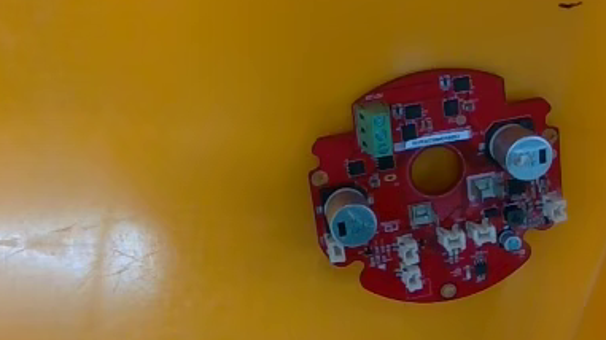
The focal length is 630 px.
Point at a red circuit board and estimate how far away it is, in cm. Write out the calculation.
Pixel: (419, 112)
Edge pixels: (314, 203), (558, 168)
Apparent span = √((558 - 314)² + (203 - 168)²) = 246 px
Physical span ≈ 9.0 cm
Depth = focal length · physical span / apparent span = 630 · 9.0 / 246 = 23.0 cm
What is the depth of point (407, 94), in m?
0.22
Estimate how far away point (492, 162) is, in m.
0.23
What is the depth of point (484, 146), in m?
0.23
